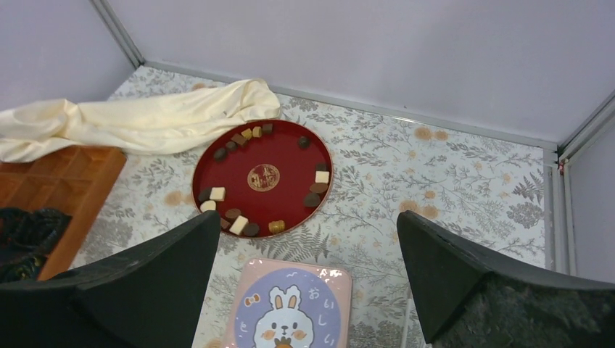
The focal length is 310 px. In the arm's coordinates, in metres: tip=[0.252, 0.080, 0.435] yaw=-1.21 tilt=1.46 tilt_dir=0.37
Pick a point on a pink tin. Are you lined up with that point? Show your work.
Pink tin: pixel (291, 306)
Where the gripper would land if lowered vertically: (333, 329)
Error right in the picture ≈ -0.064 m
Error up in the picture ≈ 0.034 m
Picture right, in the arm's axes = (cos(yaw), sin(yaw)) = (cos(-1.21), sin(-1.21)) = (0.353, -0.936)
Picture up, in the arm's axes = (-sin(yaw), cos(yaw)) = (0.936, 0.353)
Move = error right * picture right + error up * picture up = -0.064 * (0.353, -0.936) + 0.034 * (0.936, 0.353) = (0.009, 0.072) m
Target = tip + move = (0.252, 0.080) + (0.009, 0.072) = (0.261, 0.152) m
Length of the move = sqrt(0.009^2 + 0.072^2) = 0.073 m
Lined up (within 0.02 m)? 0.073 >= 0.02, so no
